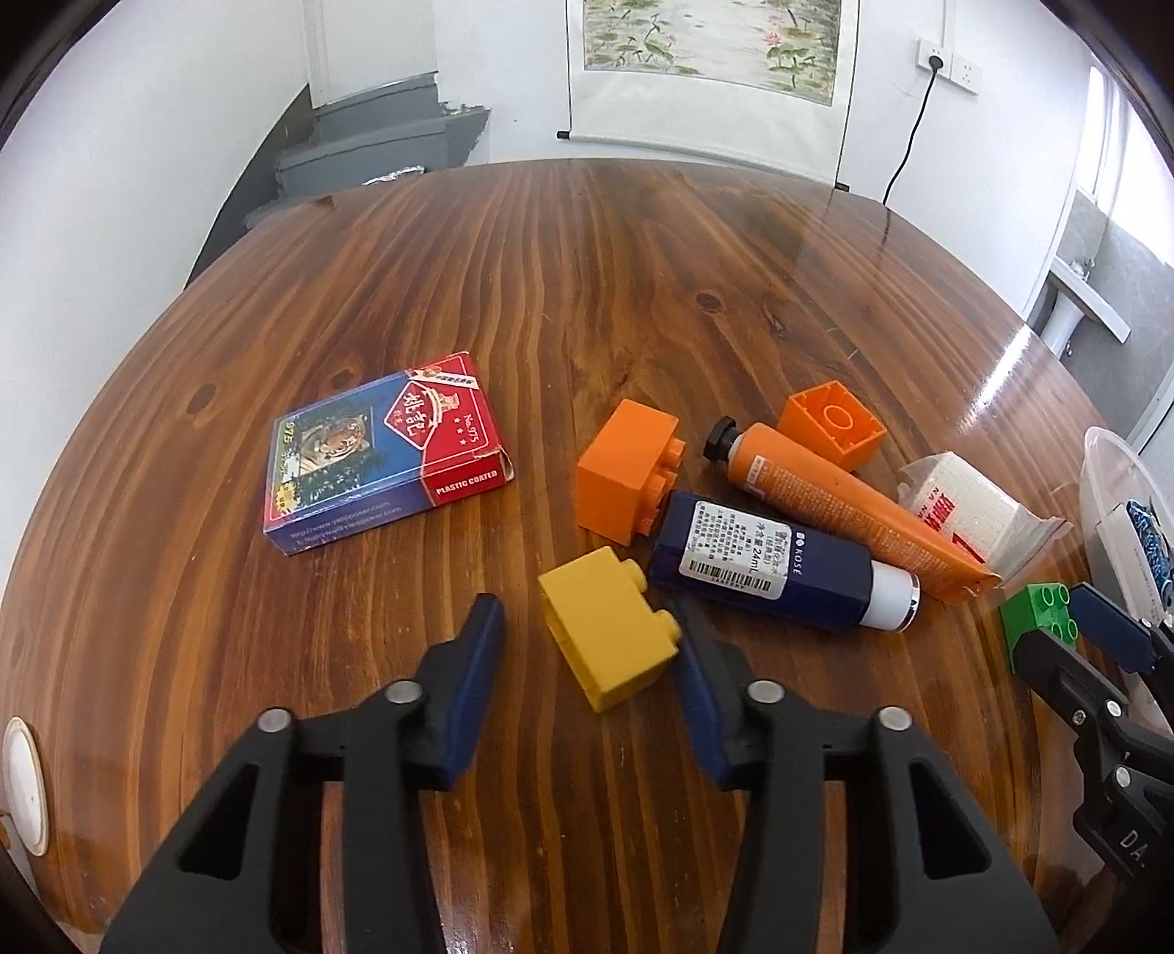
- For a loop over y counting down from height-1 in top-left-origin pixel coordinates, which is reached first, the orange tube or the yellow block at (x=609, y=634)?
(A) the orange tube
(B) the yellow block
- B
- Would a line sliding down from the top of the photo reach the orange brick at (x=625, y=475) before the yellow block at (x=609, y=634)?
(A) no
(B) yes
- B
- Which side edge, left or right, would the orange tube leave the frame through if it took the longest horizontal path out?
(A) right
(B) left
- B
